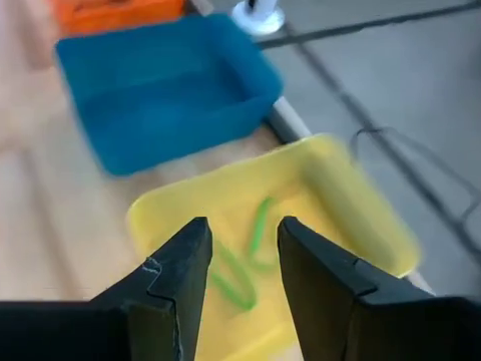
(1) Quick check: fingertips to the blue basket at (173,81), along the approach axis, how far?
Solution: 29.2 cm in the pointing direction.
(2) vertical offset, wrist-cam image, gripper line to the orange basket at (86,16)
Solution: Should be 9.4 cm up.
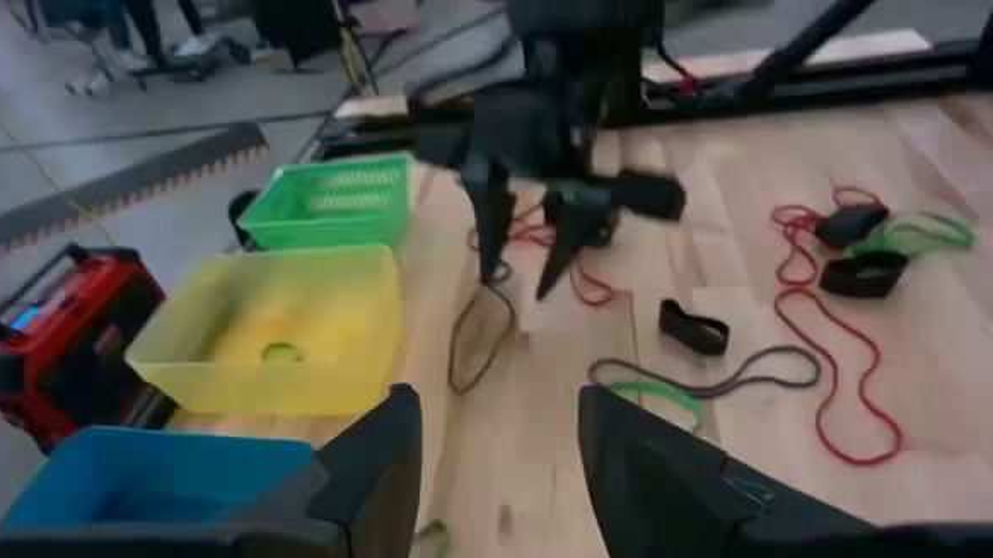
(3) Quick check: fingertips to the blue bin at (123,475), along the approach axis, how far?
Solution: 21.5 cm in the pointing direction.
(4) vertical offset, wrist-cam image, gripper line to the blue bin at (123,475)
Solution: Should be 17.6 cm down.
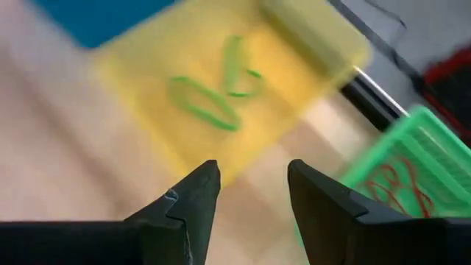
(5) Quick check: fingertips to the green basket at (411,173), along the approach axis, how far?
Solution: 10.8 cm in the pointing direction.
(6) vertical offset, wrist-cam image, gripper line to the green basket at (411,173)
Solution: Should be 6.5 cm down.
